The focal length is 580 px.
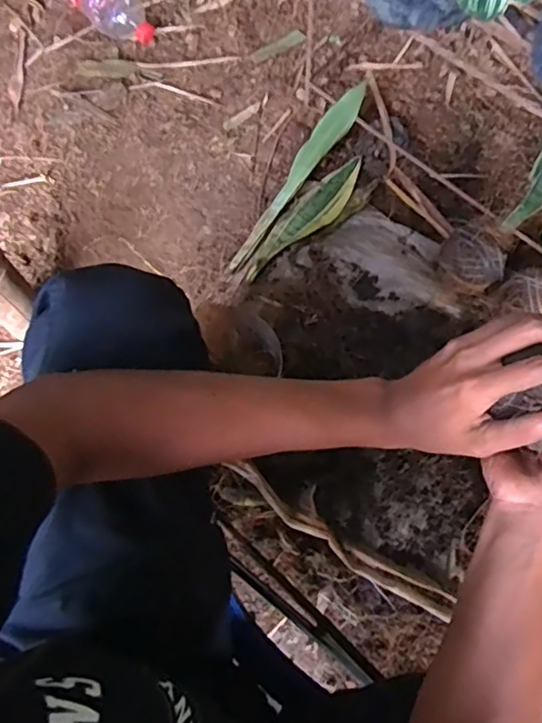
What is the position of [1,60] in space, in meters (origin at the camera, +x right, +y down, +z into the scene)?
(-0.473, -0.528, 1.012)

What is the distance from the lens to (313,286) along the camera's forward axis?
86.7 centimetres

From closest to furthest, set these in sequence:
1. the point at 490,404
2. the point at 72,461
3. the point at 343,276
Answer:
the point at 72,461 < the point at 490,404 < the point at 343,276

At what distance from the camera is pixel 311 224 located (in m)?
0.903

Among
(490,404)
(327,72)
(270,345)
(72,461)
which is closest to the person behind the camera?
(72,461)

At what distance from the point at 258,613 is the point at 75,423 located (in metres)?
0.536

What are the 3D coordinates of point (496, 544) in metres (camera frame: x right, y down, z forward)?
(0.152, 0.123, 0.388)

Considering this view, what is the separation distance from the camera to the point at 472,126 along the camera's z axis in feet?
3.112

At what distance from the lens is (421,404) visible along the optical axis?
413 mm

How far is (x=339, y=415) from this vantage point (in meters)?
0.423

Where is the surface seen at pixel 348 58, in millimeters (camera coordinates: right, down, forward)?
(133, -523, 994)

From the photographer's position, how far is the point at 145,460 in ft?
1.244

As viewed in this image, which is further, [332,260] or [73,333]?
[332,260]

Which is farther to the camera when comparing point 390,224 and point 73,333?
point 390,224

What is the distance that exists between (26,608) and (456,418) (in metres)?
0.341

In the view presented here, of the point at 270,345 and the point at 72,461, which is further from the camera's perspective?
the point at 270,345

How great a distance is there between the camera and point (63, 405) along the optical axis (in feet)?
1.198

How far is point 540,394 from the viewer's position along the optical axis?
0.374 meters

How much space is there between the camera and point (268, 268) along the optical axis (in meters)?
0.891

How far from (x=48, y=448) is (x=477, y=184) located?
0.812 meters

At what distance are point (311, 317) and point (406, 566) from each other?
374mm

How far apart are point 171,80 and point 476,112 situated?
20.41 inches

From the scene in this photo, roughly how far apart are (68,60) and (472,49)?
0.697 metres
